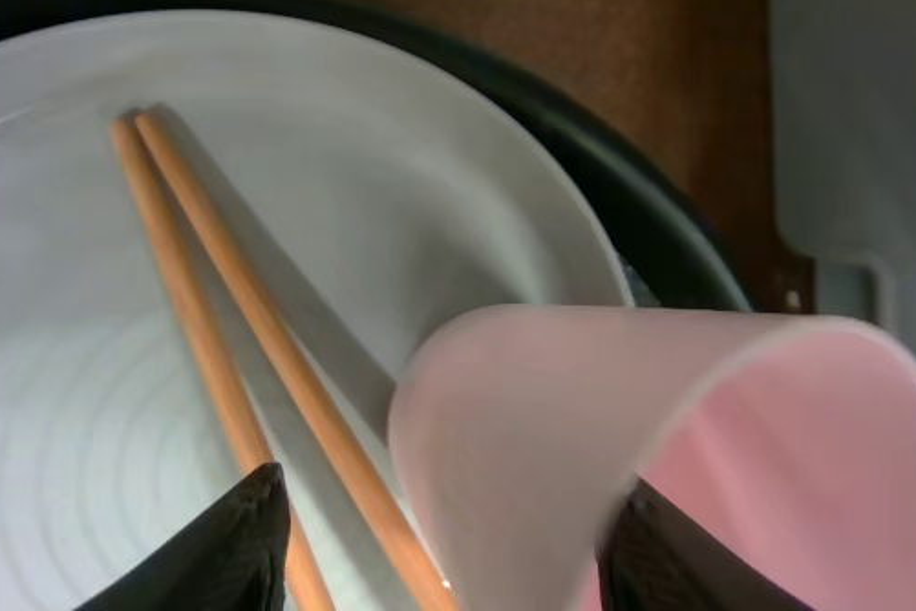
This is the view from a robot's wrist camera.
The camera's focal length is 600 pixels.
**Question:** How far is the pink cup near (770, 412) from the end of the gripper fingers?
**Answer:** About 0.057 meters from the pink cup.

